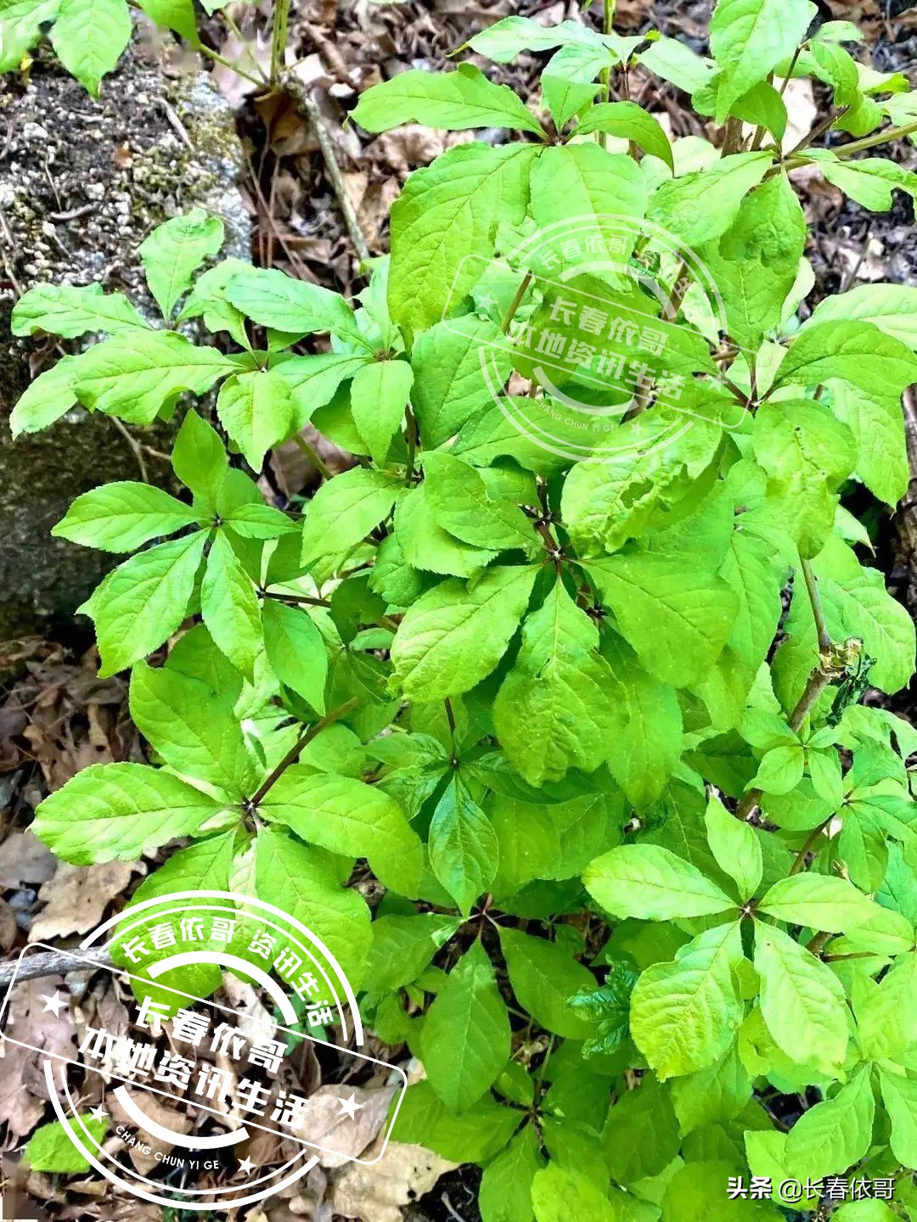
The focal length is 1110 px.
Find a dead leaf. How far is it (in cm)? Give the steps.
Location: (80, 897)
Endpoints: (28, 935), (138, 863)
Apparent span = √((138 - 28)² + (935 - 863)²) = 131 px
True span ≈ 5.2 cm
Depth = focal length · true span / apparent span = 1110 · 5.2 / 131 = 44.1 cm
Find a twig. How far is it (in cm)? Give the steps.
Location: (330, 158)
Endpoints: (291, 72), (367, 260)
Apparent span = √((367 - 291)² + (260 - 72)²) = 203 px
True span ≈ 9.6 cm
Depth = focal length · true span / apparent span = 1110 · 9.6 / 203 = 52.5 cm
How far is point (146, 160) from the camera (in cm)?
44.3
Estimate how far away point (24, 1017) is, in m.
0.417
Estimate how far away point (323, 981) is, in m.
0.257
